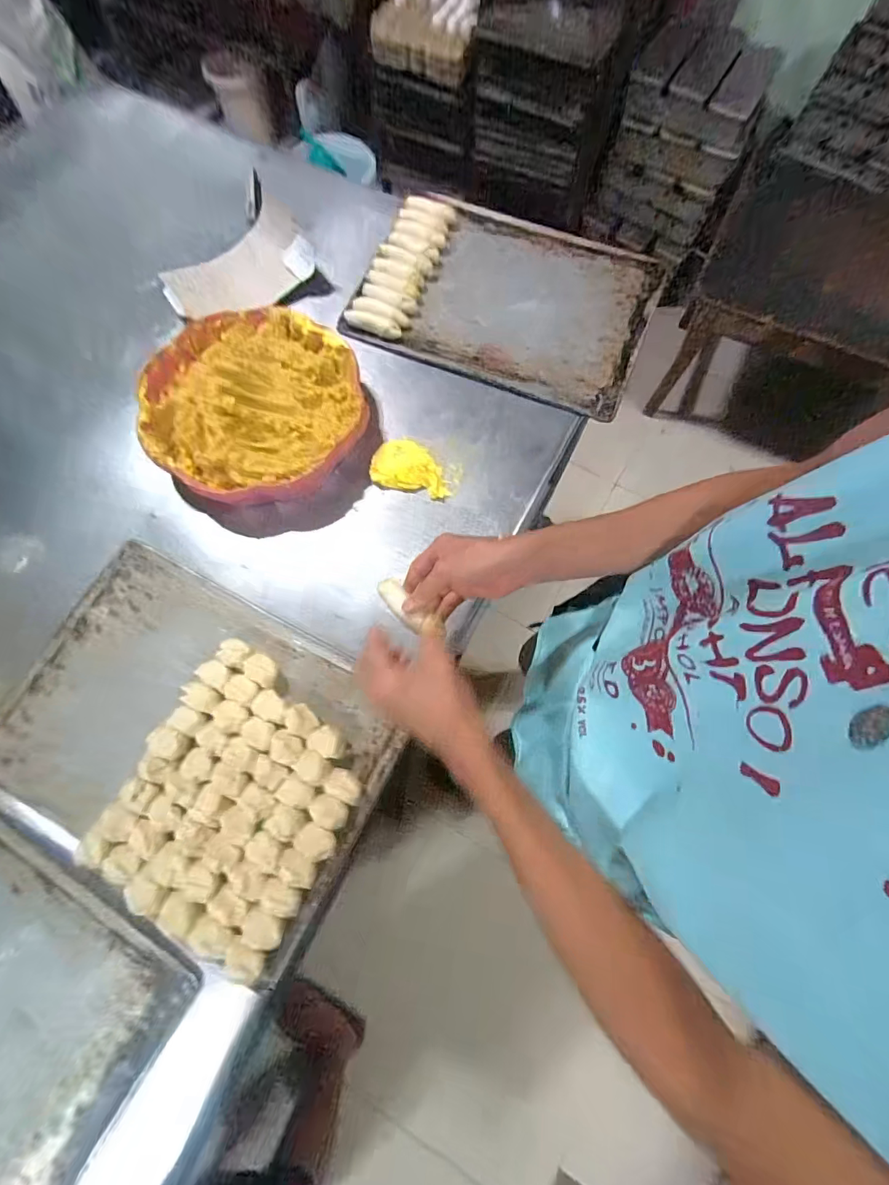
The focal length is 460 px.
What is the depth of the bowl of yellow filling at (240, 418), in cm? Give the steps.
Endpoints: (136, 415), (371, 414)
True size ≈ 32.5 cm
Apparent size = √((371 − 136)² + (415 − 414)²) = 235 px
Distance = focal length × true size ÷ apparent size = 460 × 32.5 ÷ 235 = 63.6 cm
